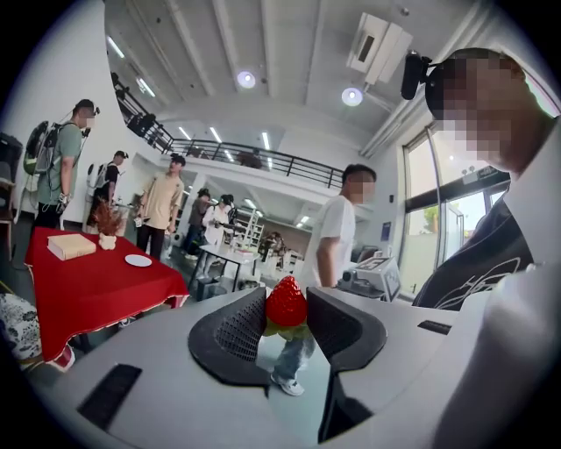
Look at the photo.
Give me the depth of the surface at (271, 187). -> The camera is 3.62 m from the surface at (271, 187).
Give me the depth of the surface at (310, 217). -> The camera is 5.53 m from the surface at (310, 217).
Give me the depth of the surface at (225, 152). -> The camera is 4.24 m from the surface at (225, 152).
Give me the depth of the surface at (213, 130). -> The camera is 5.62 m from the surface at (213, 130).
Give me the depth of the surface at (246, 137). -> The camera is 5.84 m from the surface at (246, 137).
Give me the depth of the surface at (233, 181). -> The camera is 3.73 m from the surface at (233, 181).
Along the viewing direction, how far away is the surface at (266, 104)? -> Maybe 4.10 m.
